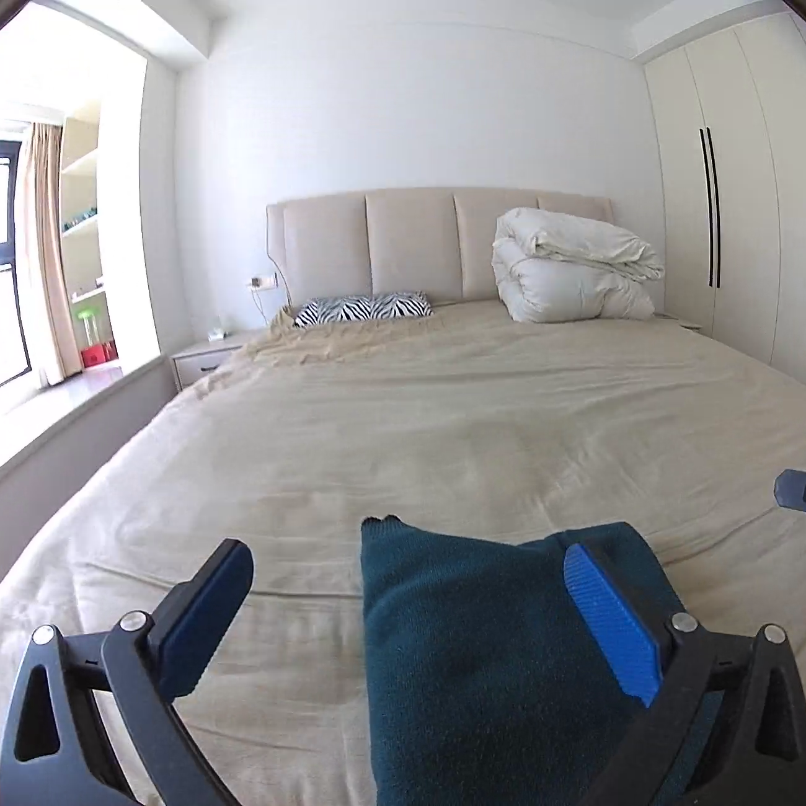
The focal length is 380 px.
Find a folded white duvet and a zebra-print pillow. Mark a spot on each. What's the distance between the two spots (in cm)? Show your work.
Folded white duvet: at (574, 273), depth ≈ 122.9 cm
Zebra-print pillow: at (363, 307), depth ≈ 166.7 cm
Difference in the image plane ≈ 81.8 cm
Depth difference = 166.7 − 122.9 = 43.8 cm
Total distance = √(difference in the image plane² + depth difference²) = √(81.8² + 43.8²) = 92.8 cm
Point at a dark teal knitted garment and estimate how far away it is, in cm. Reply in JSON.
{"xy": [493, 645], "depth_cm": 20.6}
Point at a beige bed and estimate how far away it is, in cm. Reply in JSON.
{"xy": [469, 410], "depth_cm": 64.2}
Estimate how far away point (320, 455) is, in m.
0.533
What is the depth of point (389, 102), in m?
1.556
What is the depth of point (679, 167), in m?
1.445
